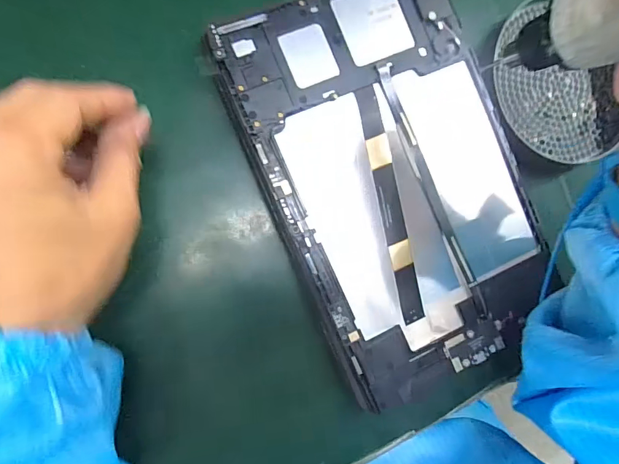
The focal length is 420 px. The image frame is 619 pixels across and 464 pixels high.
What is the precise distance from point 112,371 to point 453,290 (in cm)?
19.6

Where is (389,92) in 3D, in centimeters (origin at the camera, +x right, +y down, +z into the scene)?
(4.7, -8.1, 25.9)

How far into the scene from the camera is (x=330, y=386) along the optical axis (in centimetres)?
25.7

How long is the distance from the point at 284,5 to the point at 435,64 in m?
0.095

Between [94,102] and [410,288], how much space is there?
18.8cm

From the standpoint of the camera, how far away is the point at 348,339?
24.1cm

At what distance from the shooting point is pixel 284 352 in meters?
0.263

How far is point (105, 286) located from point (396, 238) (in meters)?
0.159

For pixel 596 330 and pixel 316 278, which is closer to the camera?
pixel 596 330

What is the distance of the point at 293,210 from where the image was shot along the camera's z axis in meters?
0.243

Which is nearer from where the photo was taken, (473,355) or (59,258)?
(59,258)

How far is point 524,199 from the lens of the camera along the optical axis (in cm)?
26.9

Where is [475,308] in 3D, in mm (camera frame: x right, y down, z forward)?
(102, 48, 255)

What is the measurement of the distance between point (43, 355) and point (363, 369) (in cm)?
16.0

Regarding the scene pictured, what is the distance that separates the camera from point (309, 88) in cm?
25.1

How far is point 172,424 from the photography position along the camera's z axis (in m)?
0.245

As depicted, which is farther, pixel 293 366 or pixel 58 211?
pixel 293 366

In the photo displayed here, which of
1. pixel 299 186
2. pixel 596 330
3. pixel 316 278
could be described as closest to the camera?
pixel 596 330

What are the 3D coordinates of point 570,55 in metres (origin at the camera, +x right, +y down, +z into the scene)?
(0.097, -0.064, 0.162)

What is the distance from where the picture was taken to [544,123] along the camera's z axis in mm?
294

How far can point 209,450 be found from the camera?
0.247 metres

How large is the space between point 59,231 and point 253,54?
0.145 m

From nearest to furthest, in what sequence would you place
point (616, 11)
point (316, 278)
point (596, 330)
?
point (616, 11) → point (596, 330) → point (316, 278)
